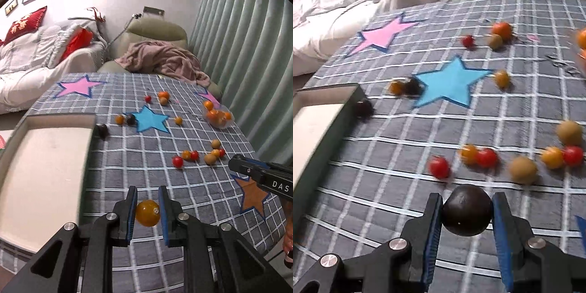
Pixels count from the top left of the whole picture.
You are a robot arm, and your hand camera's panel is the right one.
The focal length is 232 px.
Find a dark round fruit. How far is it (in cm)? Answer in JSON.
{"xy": [467, 214], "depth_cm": 10.6}
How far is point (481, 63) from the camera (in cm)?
34.9
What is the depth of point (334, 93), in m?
0.362
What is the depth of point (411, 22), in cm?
53.1
